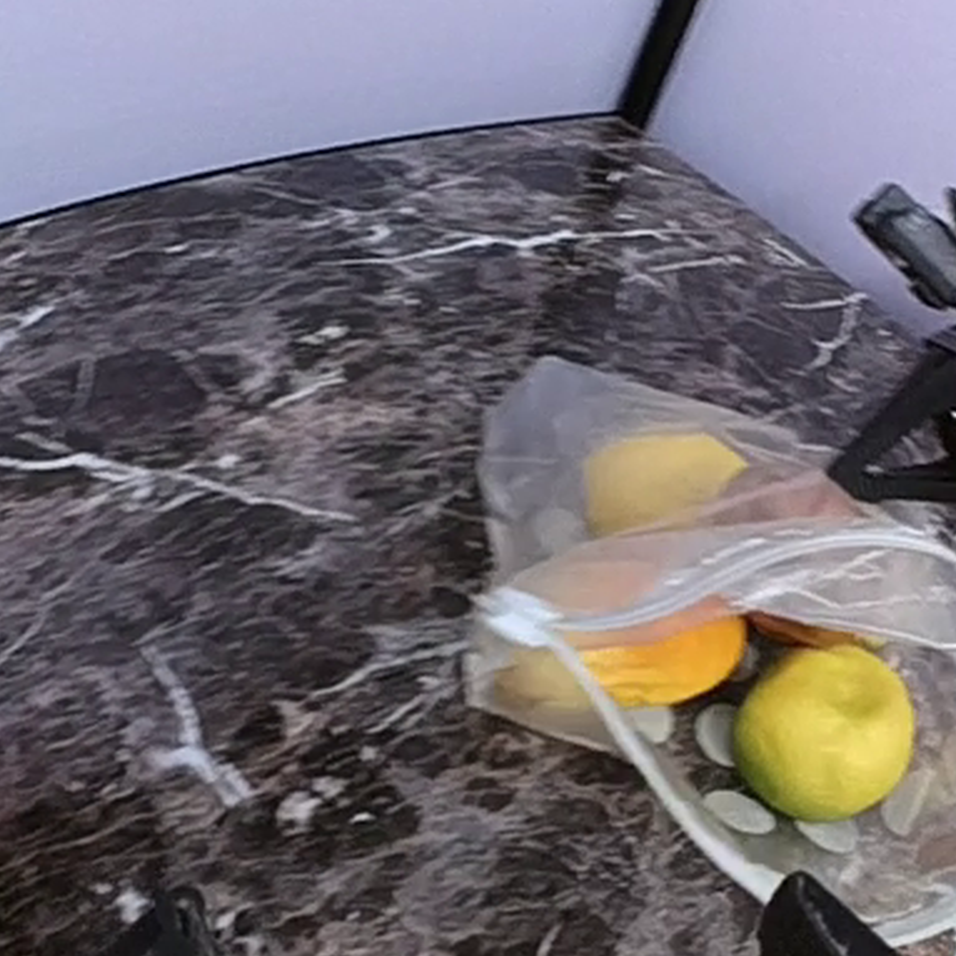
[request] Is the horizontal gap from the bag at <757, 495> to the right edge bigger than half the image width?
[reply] No.
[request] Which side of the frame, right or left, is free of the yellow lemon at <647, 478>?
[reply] Left.
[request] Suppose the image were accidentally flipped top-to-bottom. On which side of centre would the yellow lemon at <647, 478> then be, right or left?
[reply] Right.
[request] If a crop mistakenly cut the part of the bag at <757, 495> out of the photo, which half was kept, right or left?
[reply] Left.
